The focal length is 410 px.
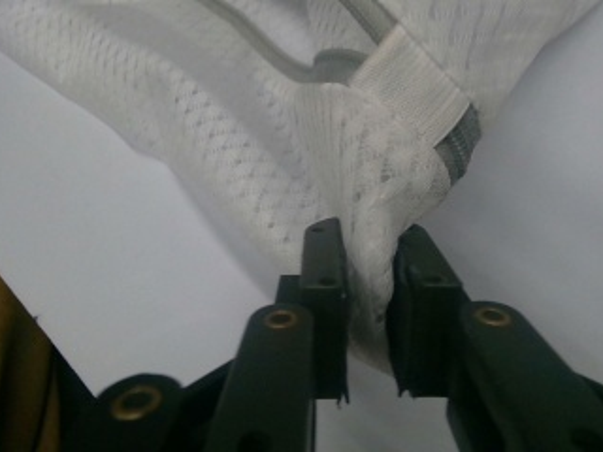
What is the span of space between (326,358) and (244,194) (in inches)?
3.09

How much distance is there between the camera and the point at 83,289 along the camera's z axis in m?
0.158

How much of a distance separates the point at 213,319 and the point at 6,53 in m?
0.168

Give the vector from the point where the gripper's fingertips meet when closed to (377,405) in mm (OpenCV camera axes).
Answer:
(8, 49, 12)

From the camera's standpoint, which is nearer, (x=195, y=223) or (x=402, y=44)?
(x=402, y=44)

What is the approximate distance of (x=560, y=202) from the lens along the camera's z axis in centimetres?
13.4

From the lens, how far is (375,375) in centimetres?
12.7

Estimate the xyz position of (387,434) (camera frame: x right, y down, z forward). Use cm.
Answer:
(2.6, 6.2, 12.1)

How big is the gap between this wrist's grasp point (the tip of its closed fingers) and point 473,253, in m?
0.048

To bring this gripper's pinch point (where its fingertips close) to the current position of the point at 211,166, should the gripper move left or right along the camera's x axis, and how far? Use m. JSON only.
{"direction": "left", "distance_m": 0.047}

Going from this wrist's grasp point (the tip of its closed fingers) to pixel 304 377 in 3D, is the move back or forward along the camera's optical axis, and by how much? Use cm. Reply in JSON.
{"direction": "back", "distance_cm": 5.6}

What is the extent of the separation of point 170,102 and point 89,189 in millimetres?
50

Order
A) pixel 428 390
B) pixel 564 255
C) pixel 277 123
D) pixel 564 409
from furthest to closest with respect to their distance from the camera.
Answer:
pixel 277 123 > pixel 564 255 > pixel 428 390 > pixel 564 409

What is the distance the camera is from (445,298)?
0.072m

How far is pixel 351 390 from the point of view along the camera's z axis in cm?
12.6

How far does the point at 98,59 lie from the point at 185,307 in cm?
11.2

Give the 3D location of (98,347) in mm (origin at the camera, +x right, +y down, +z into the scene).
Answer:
(-72, 43, 150)

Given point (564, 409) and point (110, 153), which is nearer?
point (564, 409)

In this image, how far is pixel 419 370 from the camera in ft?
0.242

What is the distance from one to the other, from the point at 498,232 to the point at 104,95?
6.45 inches

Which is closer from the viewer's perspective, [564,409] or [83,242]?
[564,409]

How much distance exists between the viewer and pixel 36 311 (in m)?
0.160

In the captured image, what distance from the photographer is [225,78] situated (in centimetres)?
16.3

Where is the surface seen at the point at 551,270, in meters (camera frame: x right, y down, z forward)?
(0.081, 0.014, 0.128)

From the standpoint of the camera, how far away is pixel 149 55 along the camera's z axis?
0.544ft

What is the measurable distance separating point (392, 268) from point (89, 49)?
0.540 feet

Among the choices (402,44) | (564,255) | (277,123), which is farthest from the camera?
(277,123)
